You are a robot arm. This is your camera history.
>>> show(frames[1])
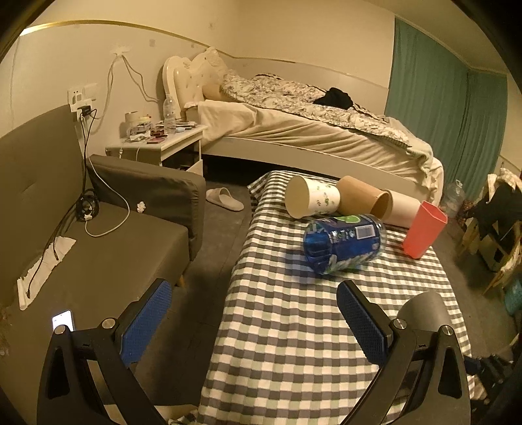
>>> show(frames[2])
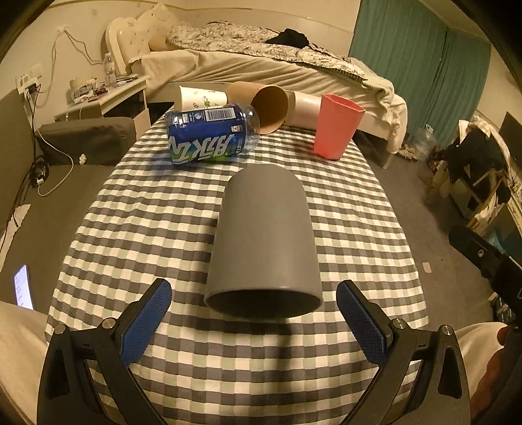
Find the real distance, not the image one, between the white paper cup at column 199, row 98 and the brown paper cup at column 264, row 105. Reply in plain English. ~12.2cm
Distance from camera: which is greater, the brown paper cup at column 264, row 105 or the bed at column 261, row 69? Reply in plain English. the bed
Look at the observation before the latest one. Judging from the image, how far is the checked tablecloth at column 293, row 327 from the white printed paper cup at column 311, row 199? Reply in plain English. Somewhere around 18.9cm.
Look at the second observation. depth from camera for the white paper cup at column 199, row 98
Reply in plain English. 26.5cm or so.
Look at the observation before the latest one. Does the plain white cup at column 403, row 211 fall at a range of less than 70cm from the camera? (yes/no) Yes.
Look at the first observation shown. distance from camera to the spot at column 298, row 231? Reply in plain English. Estimated at 31.6cm.
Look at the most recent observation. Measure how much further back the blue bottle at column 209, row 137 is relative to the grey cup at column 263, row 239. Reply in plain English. It's 10.0cm farther away.
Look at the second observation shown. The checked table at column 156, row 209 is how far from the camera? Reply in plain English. The depth is 19.1cm.
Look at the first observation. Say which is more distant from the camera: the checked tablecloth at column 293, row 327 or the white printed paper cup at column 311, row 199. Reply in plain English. The white printed paper cup is more distant.
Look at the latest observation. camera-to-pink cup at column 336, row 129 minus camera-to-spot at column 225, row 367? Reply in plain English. 13.7cm behind.
